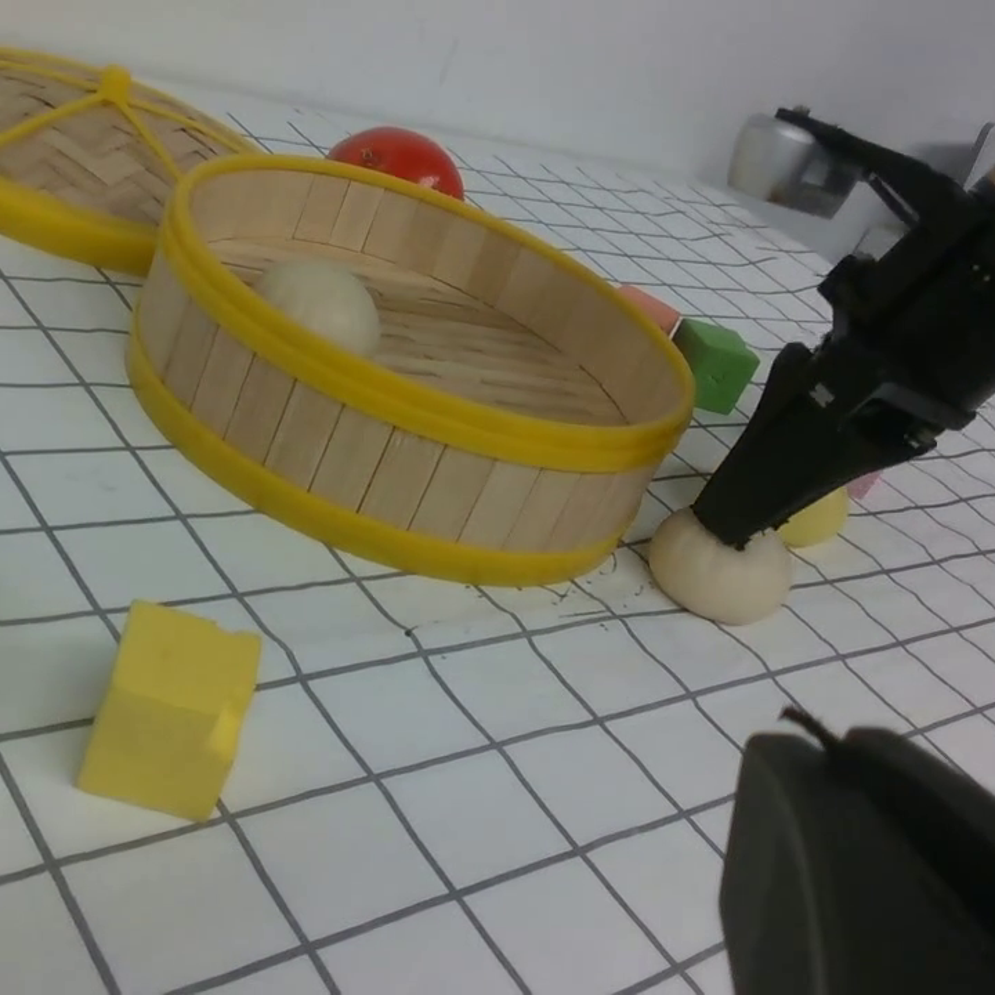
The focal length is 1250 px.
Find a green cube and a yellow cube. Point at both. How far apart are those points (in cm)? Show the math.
Green cube: at (719, 357), depth ≈ 63.5 cm
Yellow cube: at (159, 755), depth ≈ 29.8 cm
Difference across the image ≈ 27.4 cm
Depth difference = 63.5 - 29.8 = 33.7 cm
Distance = √(difference across the image² + depth difference²) = √(27.4² + 33.7²) = 43.4 cm
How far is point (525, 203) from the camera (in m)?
0.88
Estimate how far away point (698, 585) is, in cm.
46.3
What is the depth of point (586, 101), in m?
1.04
